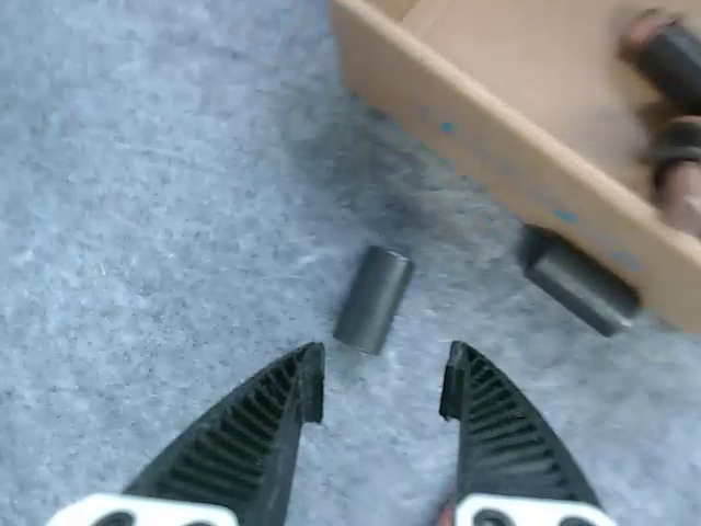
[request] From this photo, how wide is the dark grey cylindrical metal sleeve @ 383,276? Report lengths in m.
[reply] 0.017 m.
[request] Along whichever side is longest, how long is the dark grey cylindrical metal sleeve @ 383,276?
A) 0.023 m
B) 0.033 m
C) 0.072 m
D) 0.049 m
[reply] B)
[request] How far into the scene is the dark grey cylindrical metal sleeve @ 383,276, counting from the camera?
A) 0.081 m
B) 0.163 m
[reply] B)
